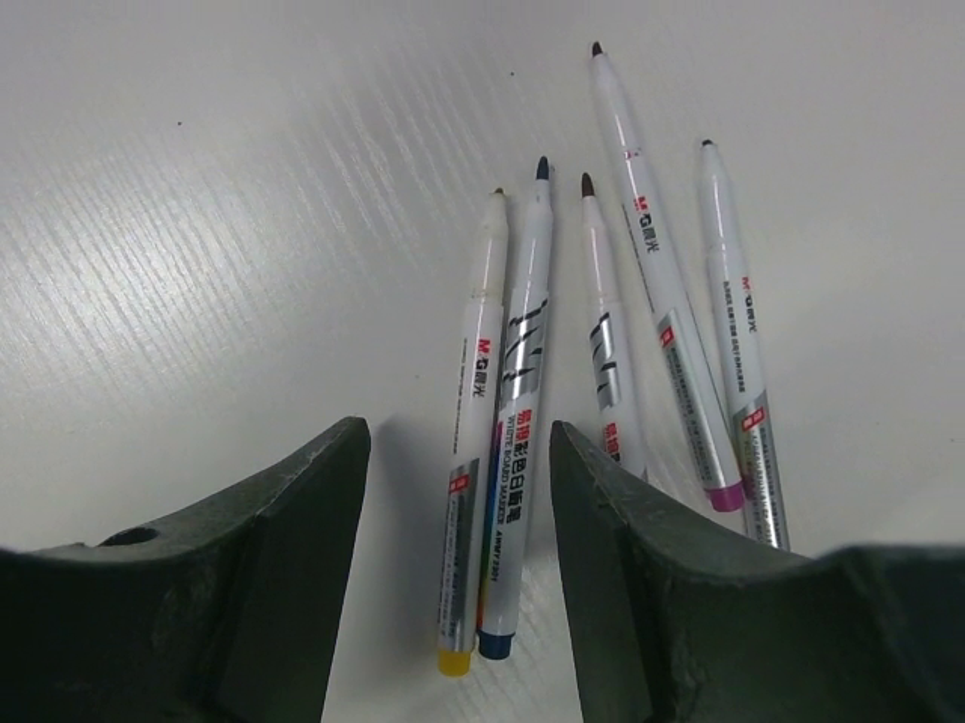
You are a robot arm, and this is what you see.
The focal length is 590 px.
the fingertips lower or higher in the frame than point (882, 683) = higher
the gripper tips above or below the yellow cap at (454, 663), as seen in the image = above
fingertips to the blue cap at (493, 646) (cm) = 5.8
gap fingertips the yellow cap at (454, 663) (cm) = 6.3
